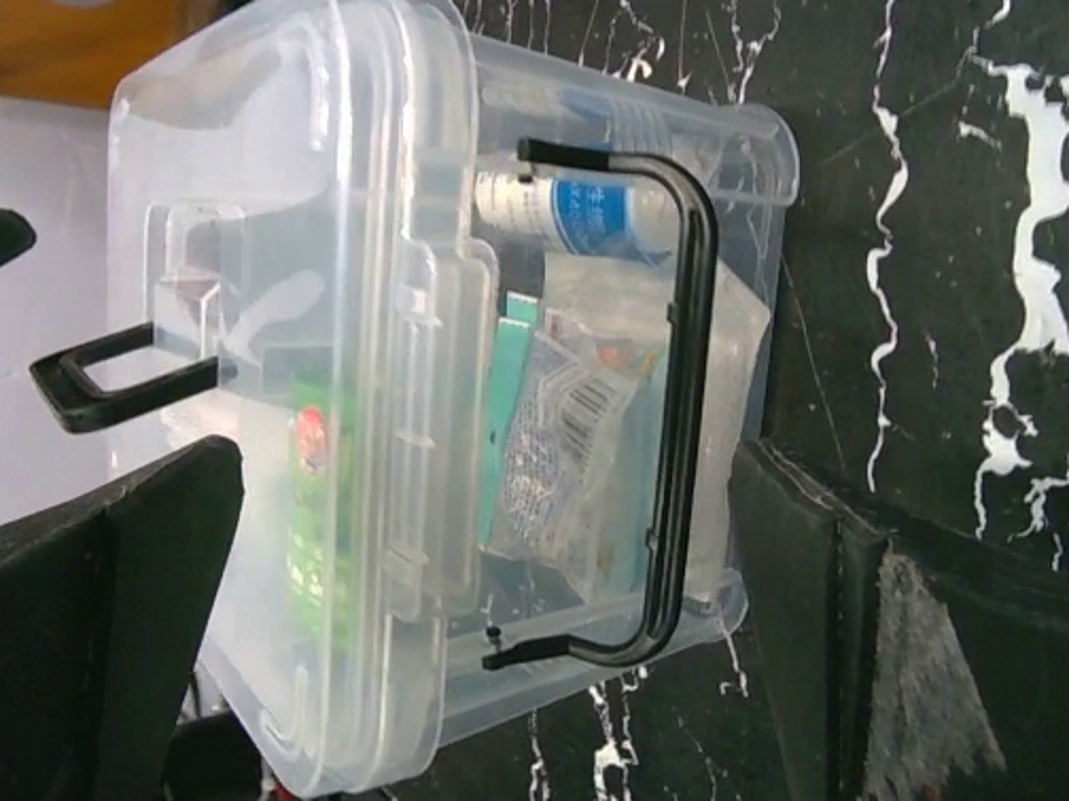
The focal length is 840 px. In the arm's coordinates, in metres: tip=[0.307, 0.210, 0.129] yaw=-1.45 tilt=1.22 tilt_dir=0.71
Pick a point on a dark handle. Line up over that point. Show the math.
Dark handle: at (694, 270)
Where the gripper would land: (484, 451)
Gap right in the image ≈ 0.012 m
Gap up in the image ≈ 0.035 m
Image right, in the arm's axes = (cos(yaw), sin(yaw)) = (cos(-1.45), sin(-1.45)) = (0.121, -0.993)
Image up, in the arm's axes = (-sin(yaw), cos(yaw)) = (0.993, 0.121)
Move = gap right × image right + gap up × image up = 0.012 × (0.121, -0.993) + 0.035 × (0.993, 0.121) = (0.036, -0.008) m
New position = tip + move = (0.307, 0.210) + (0.036, -0.008) = (0.343, 0.202) m
Length of the move = √(0.036² + (-0.008)²) = 0.037 m
Lined up before moving (within 0.02 m)? 0.037 ≥ 0.02, so no
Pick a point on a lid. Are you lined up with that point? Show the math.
Lid: at (289, 153)
Where the gripper would land: (484, 451)
Gap right in the image ≈ -0.046 m
Gap up in the image ≈ 0.061 m
Image right, in the arm's axes = (cos(yaw), sin(yaw)) = (cos(-1.45), sin(-1.45)) = (0.121, -0.993)
Image up, in the arm's axes = (-sin(yaw), cos(yaw)) = (0.993, 0.121)
Move = gap right × image right + gap up × image up = -0.046 × (0.121, -0.993) + 0.061 × (0.993, 0.121) = (0.055, 0.053) m
New position = tip + move = (0.307, 0.210) + (0.055, 0.053) = (0.362, 0.263) m
Length of the move = √(0.055² + 0.053²) = 0.076 m
Lined up (within 0.02 m)? 0.076 ≥ 0.02, so no
